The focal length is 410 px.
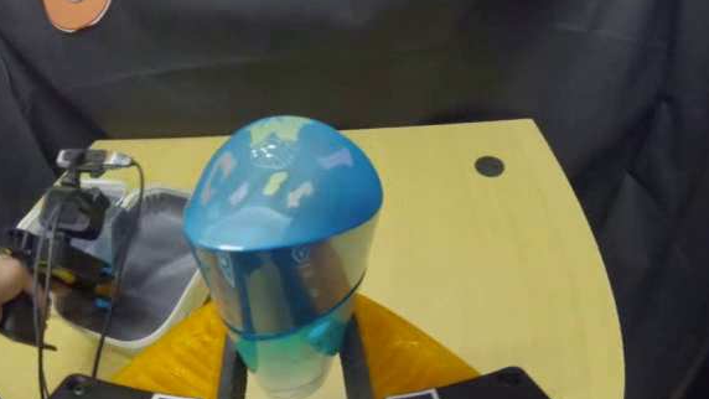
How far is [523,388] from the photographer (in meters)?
0.083

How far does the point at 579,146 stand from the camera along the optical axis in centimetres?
86.1

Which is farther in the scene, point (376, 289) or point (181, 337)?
point (376, 289)

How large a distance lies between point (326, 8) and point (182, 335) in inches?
28.23

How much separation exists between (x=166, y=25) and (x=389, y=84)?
49.2 cm

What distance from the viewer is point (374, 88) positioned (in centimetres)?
79.7

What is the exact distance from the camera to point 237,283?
0.078 metres

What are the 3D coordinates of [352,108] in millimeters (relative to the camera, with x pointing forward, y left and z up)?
(836, 0, 217)

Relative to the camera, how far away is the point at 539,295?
1.598ft

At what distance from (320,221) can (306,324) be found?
3.5 cm

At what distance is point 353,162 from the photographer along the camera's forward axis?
8.5cm

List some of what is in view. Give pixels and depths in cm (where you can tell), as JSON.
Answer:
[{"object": "suitcase", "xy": [160, 268]}, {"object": "rounded cap", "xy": [283, 218], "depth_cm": 7.3}, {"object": "table", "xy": [488, 255]}]

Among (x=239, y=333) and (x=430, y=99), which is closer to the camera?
(x=239, y=333)

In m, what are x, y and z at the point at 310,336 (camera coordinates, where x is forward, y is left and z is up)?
(0.098, 0.010, -0.040)

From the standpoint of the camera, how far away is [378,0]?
656mm

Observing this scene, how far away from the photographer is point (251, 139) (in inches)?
3.24

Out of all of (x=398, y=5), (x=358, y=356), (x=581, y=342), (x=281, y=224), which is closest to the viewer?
(x=281, y=224)
